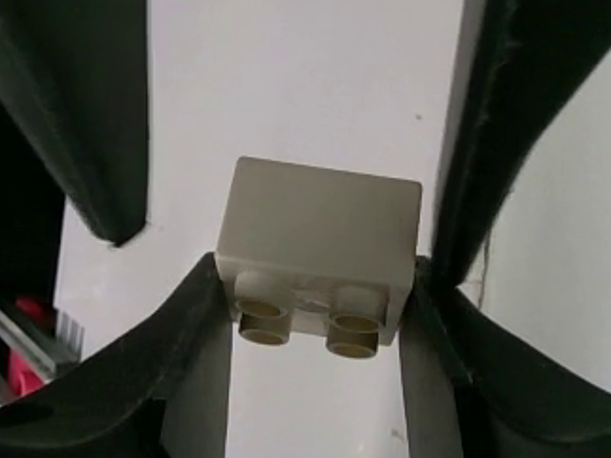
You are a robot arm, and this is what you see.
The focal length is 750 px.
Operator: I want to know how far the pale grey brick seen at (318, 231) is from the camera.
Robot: 0.121 meters
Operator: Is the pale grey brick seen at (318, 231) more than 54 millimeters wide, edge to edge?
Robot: No
